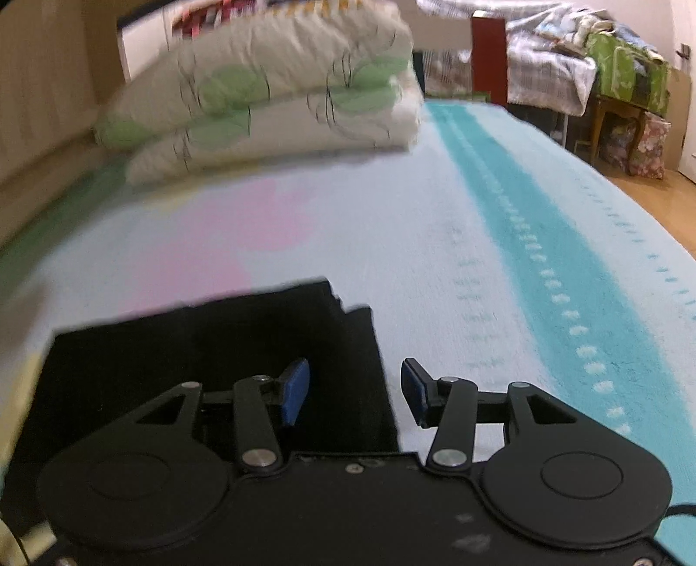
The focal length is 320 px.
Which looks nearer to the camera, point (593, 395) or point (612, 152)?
point (593, 395)

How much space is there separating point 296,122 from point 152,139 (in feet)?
1.06

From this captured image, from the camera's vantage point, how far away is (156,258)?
1.130ft

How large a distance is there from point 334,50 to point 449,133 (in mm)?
276

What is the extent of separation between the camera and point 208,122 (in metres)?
0.50

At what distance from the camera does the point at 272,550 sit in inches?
1.38

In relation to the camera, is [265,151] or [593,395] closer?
[593,395]

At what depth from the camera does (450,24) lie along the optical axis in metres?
0.68

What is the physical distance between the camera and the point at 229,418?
0.274ft

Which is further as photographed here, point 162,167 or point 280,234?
point 162,167

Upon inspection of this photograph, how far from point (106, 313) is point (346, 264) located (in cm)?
26.8

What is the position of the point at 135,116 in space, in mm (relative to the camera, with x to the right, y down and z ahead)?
(-428, -335, 460)

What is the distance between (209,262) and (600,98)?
5.549 feet

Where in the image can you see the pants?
[195,361]

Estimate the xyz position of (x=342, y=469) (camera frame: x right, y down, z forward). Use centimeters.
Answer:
(-0.3, 3.4, 5.5)

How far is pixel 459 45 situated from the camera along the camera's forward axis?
720mm

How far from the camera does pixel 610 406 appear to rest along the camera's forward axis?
0.15m

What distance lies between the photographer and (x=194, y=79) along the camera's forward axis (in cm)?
42.8
